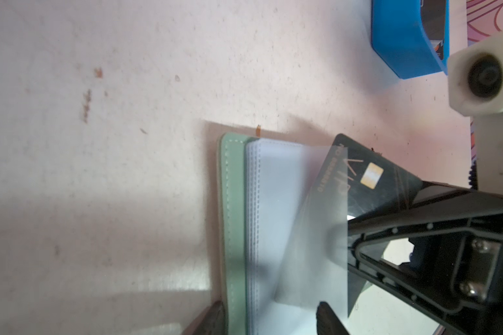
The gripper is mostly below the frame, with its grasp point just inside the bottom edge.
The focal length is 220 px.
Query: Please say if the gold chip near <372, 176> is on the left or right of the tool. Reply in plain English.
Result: To center on the gold chip near <372, 176>, the arm must translate right.
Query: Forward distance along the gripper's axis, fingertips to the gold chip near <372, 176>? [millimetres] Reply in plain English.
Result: Looking down the gripper's axis, the fingertips are behind the gold chip near <372, 176> by 43 millimetres.
